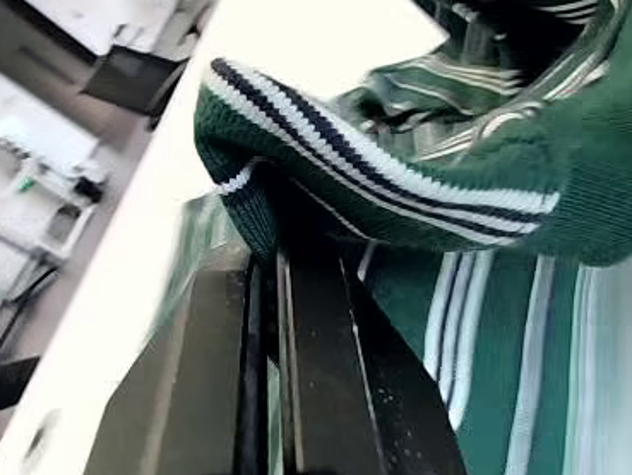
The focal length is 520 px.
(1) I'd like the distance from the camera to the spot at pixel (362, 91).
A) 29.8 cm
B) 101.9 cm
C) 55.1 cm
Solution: A
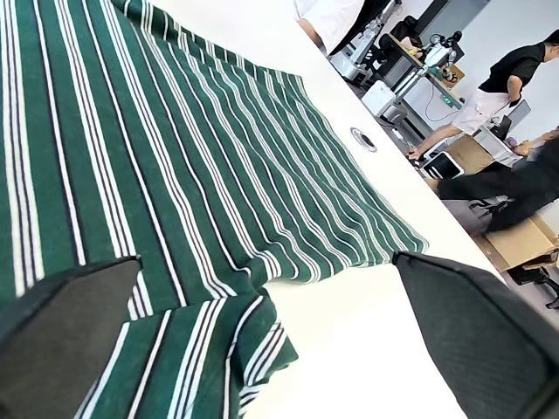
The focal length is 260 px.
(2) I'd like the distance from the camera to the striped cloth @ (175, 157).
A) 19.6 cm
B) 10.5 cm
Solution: A
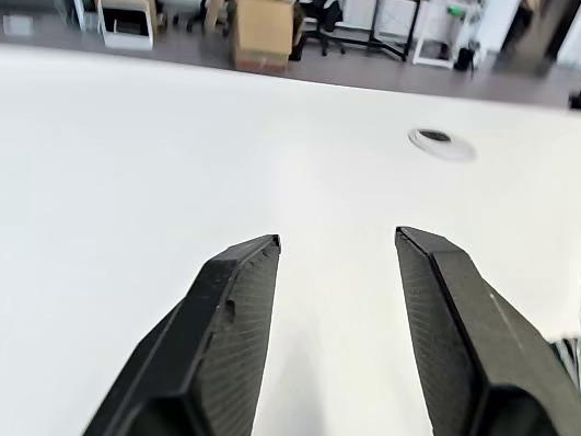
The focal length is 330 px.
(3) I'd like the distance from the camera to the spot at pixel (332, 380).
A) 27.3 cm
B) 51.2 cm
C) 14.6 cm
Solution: C
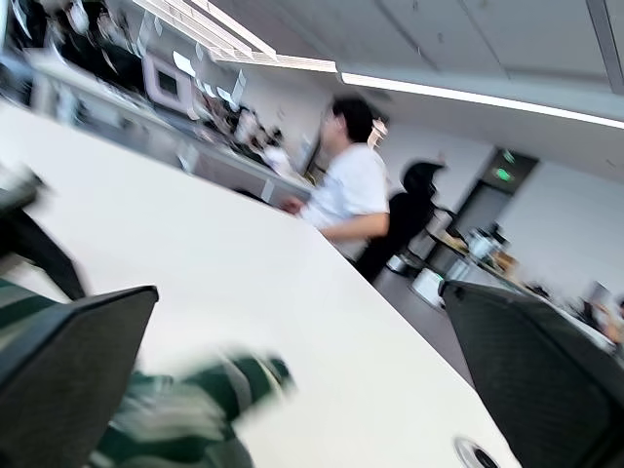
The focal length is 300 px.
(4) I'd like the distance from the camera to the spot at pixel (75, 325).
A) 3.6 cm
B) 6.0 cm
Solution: B
